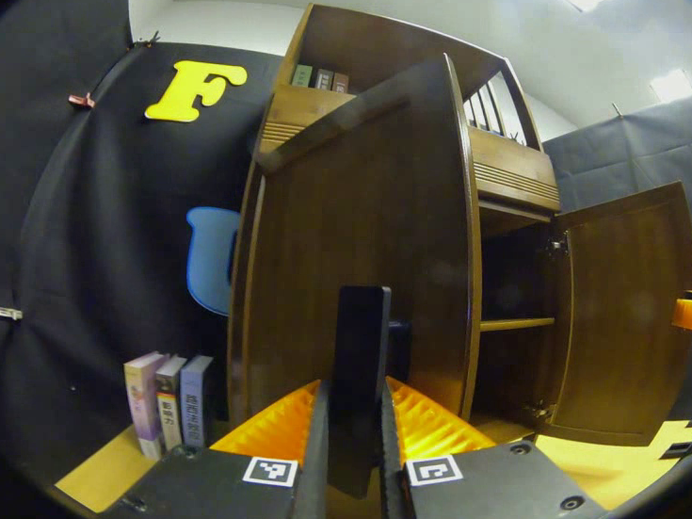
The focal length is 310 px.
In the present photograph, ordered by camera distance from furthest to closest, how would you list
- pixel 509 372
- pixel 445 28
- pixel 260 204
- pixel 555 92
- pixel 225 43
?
pixel 555 92 → pixel 445 28 → pixel 225 43 → pixel 509 372 → pixel 260 204

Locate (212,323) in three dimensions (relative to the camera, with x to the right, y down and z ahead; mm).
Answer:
(-337, 188, 695)

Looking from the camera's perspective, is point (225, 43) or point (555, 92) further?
point (555, 92)

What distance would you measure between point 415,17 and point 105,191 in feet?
6.729

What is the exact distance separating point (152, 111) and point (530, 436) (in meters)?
1.391

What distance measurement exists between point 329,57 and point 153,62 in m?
0.672

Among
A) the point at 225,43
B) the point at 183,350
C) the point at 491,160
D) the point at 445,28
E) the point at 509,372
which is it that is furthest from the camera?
the point at 445,28

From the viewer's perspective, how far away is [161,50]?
71.0cm

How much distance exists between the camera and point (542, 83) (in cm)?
163.4

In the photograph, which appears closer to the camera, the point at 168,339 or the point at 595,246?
the point at 595,246

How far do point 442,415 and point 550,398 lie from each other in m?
0.565

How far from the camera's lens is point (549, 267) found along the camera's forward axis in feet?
1.665

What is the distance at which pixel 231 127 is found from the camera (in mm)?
780

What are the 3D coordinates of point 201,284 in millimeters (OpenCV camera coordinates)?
(-367, 78, 701)

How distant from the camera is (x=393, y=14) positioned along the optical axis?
1.310 metres

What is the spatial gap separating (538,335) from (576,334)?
10.0 cm

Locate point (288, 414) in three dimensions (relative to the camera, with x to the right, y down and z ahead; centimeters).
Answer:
(-2.2, 7.0, 10.3)

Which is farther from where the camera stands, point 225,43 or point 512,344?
point 225,43

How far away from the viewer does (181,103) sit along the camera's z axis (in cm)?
72.7

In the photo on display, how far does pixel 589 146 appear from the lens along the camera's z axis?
3.321 feet

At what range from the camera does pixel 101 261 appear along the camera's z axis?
597mm

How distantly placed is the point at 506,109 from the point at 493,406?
196.5 cm

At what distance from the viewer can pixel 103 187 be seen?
614 millimetres
